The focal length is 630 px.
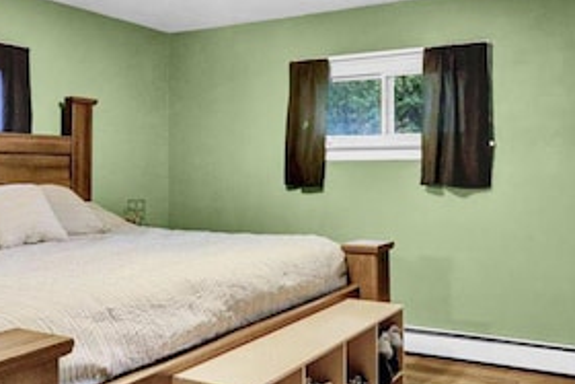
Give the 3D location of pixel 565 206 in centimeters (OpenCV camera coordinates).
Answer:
(165, 9, 361)

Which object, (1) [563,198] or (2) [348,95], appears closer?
(1) [563,198]

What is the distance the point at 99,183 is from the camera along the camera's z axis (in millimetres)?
4675

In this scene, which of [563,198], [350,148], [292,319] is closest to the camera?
[292,319]

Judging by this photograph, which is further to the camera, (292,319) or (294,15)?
(294,15)

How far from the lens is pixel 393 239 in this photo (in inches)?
166

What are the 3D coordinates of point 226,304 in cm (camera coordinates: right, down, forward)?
(-21, 40, 224)

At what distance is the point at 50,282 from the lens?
6.69ft

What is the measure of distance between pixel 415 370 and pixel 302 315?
57.1 inches

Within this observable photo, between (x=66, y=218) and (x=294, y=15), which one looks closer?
(x=66, y=218)

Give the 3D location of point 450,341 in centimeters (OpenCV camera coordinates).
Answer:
(105, 95, 394)

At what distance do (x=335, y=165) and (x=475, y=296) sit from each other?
1324 millimetres

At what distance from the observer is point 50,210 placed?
3.52m

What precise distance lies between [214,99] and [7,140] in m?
1.62

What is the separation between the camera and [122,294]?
6.36 feet

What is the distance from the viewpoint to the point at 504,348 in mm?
3757

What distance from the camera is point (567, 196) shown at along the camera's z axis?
142 inches

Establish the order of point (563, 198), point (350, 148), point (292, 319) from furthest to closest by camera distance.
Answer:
point (350, 148) > point (563, 198) > point (292, 319)

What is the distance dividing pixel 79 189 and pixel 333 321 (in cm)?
244

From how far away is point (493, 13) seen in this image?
3827 millimetres

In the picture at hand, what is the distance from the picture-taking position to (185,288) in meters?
2.13

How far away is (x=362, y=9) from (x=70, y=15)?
6.61 ft

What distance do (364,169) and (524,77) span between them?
1.22 meters
